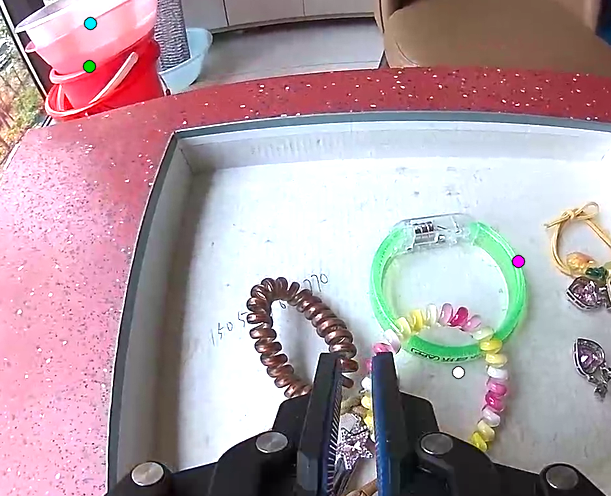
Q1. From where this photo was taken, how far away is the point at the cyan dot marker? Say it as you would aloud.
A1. Sixty-five centimetres

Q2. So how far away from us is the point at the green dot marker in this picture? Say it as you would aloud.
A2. Seventy-five centimetres

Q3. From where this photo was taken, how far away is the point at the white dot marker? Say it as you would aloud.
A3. Sixteen centimetres

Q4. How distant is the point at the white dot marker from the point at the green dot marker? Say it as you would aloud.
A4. Ninety-four centimetres

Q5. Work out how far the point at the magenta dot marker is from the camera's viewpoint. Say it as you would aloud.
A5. Seventeen centimetres

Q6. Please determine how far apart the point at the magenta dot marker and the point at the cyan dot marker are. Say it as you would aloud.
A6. Eighty-eight centimetres

